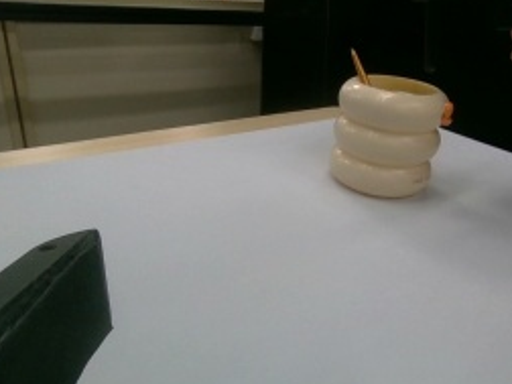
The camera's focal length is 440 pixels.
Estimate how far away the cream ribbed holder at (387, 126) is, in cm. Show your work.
Physical size ~ 9.7 cm
Edge pixels: (334, 127), (438, 145)
Size in pixels = sqrt((438 - 334)**2 + (145 - 127)**2) = 106 px
Depth = focal length * physical size / size in pixels = 440 * 9.7 / 106 = 40.3 cm
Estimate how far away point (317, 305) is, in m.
0.277
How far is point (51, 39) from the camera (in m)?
1.347
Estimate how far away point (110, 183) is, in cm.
39.4
